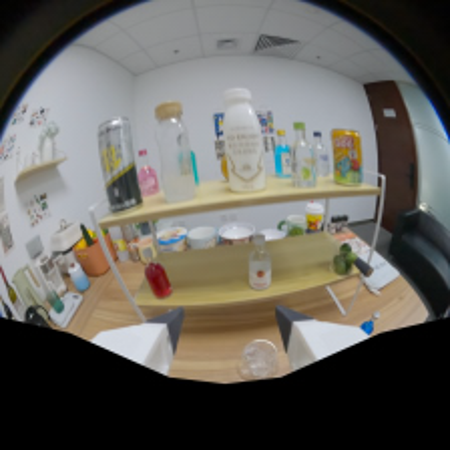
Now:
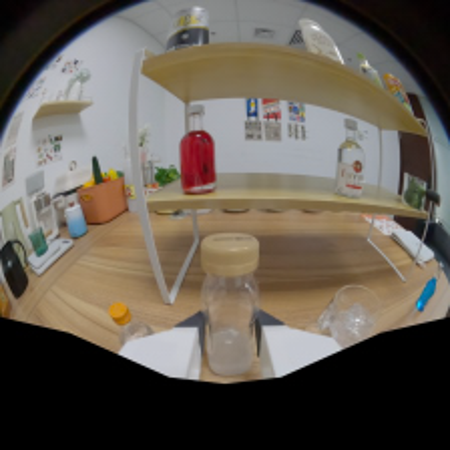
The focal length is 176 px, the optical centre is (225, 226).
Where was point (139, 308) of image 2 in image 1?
hidden
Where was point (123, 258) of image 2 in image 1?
[126, 311]
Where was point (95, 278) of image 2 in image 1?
[111, 328]
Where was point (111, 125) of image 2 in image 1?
[88, 169]
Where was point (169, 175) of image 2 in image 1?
hidden
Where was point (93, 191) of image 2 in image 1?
[87, 252]
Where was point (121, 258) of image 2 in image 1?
[124, 311]
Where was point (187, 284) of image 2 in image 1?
hidden
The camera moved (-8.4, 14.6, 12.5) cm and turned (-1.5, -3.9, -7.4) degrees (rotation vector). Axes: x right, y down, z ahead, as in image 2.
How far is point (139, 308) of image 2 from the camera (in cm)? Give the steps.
In image 1: hidden, so can't triangulate
Depth by eye ≈ 22.5 cm
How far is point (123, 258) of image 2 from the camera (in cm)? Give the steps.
In image 1: (126, 311)
Lens distortion: too large to triangulate
Depth by eye ≈ 35.0 cm
